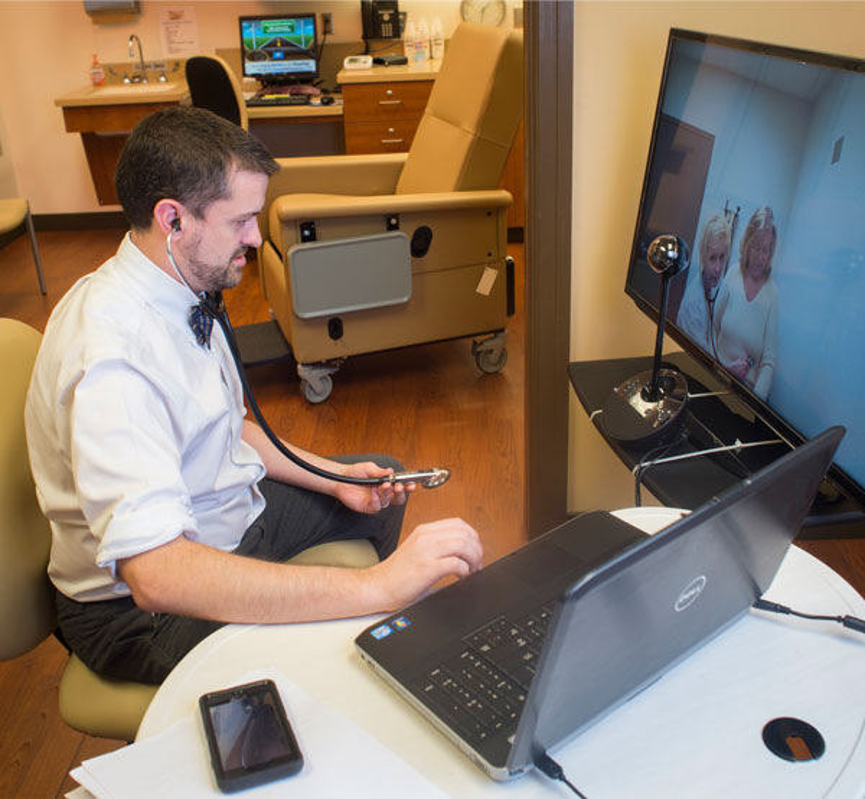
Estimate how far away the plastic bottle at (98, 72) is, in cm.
458.0
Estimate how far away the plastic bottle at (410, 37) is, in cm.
441.4
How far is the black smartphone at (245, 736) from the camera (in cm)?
77.1
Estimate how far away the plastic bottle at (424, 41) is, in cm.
441.4
